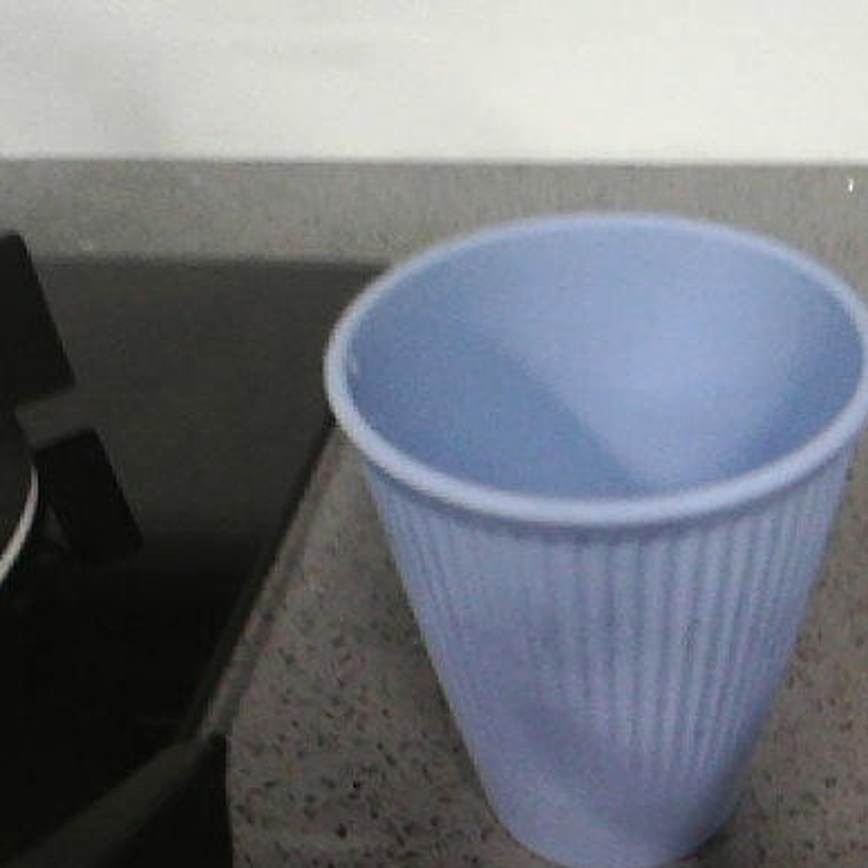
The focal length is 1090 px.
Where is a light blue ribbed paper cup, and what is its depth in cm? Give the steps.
Pixel: (602, 412)
Edges: (546, 219), (753, 745)
Size in pixels = √((753 - 546)² + (745 - 219)²) = 565 px
Real size ≈ 10.3 cm
Distance from the camera = focal length · real size / size in pixels = 1090 · 10.3 / 565 = 19.9 cm
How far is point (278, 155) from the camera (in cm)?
48.7
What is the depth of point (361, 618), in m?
0.272
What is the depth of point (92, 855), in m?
0.087
